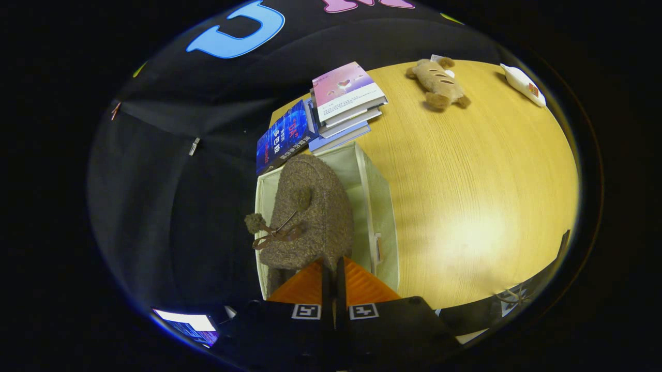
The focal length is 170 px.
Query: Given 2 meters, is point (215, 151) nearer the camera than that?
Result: Yes
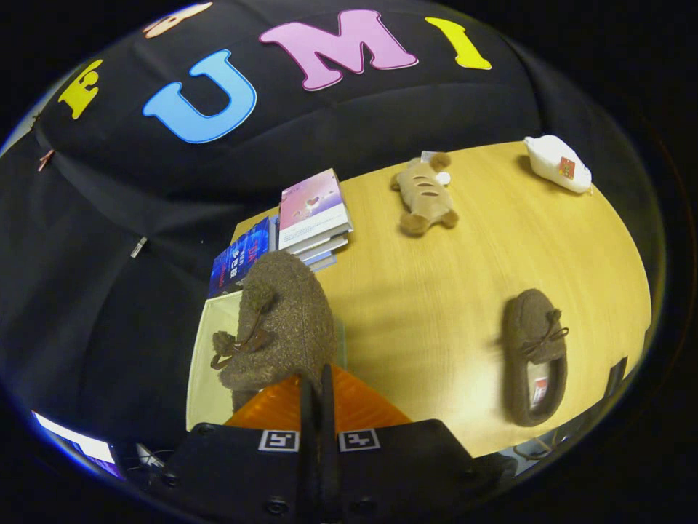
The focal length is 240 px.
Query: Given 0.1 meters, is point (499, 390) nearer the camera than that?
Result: No
